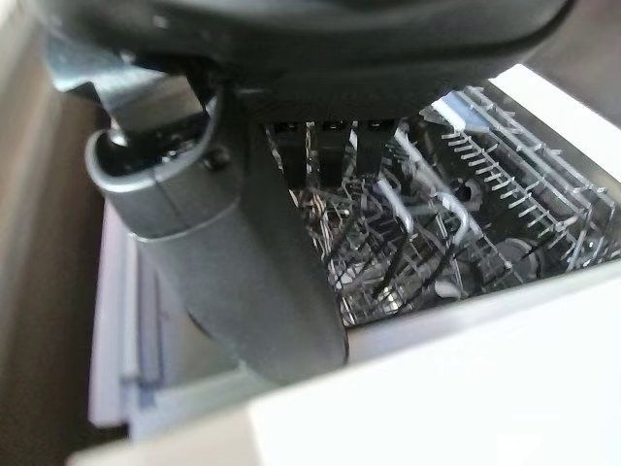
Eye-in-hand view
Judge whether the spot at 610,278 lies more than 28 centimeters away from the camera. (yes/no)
No

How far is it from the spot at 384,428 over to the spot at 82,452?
~12.8 centimeters

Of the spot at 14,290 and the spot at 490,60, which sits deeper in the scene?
The spot at 14,290

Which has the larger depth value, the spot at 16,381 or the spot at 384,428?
The spot at 16,381

